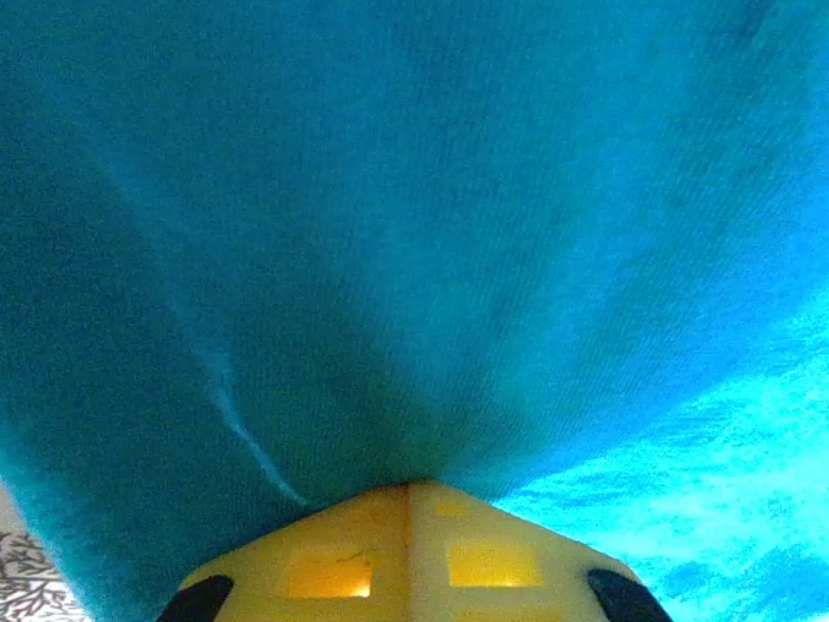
[INFO] the cloth at <298, 235> L/R of the fingertips: Left.
[INFO] Up or down in image to aim the fingers at the cloth at <298, 235>: Up.
